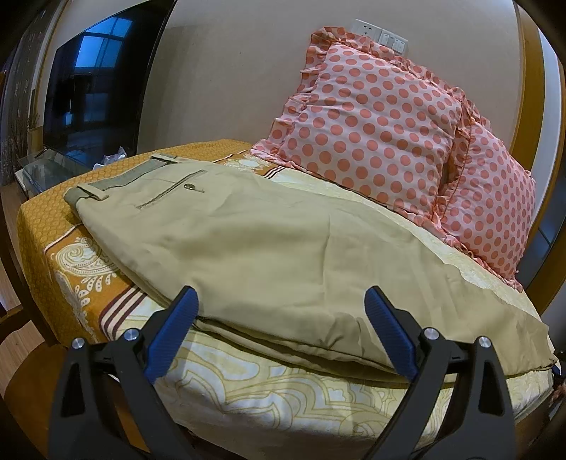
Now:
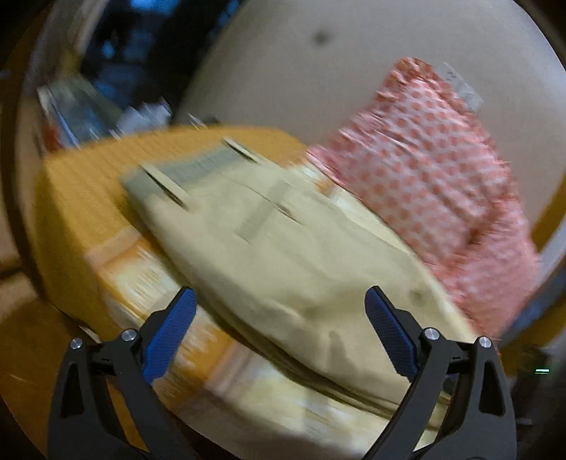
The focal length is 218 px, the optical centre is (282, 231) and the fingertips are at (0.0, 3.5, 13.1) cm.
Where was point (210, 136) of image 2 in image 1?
[142, 157]
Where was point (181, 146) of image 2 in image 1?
[116, 170]
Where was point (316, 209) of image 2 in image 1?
[226, 180]
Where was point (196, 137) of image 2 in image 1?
[130, 162]
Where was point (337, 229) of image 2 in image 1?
[250, 191]
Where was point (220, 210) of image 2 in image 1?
[126, 197]
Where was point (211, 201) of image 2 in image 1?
[122, 193]
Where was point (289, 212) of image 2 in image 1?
[193, 186]
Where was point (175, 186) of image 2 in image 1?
[97, 189]
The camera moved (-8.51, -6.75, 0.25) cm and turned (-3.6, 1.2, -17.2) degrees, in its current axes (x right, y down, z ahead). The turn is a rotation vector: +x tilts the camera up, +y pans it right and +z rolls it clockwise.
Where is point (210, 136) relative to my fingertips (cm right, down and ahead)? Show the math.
In image 1: (142, 157)
Lens distortion: too large to triangulate
Depth ≈ 28.0 cm
Right of the camera ≈ -10.3 cm
Down from the camera ≈ -13.6 cm
Offset = (right, down, depth) − fingertips = (-10.3, -13.6, 28.0) − (0.0, 3.5, 13.1) = (-10.3, -17.1, 14.9) cm
Between the fingers? no
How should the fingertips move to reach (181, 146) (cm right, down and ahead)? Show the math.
In image 1: (116, 170)
Lens distortion: too large to triangulate
Depth ≈ 21.9 cm
Right of the camera ≈ -11.7 cm
Down from the camera ≈ -9.8 cm
Offset = (right, down, depth) − fingertips = (-11.7, -9.8, 21.9) − (0.0, 3.5, 13.1) = (-11.7, -13.3, 8.8) cm
Between the fingers? no
